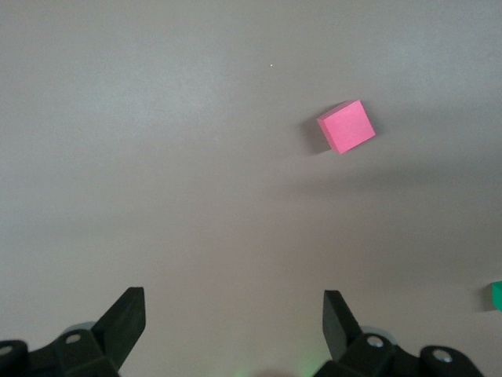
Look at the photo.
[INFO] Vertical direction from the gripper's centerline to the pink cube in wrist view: up
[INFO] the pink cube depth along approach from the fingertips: 30.1 cm
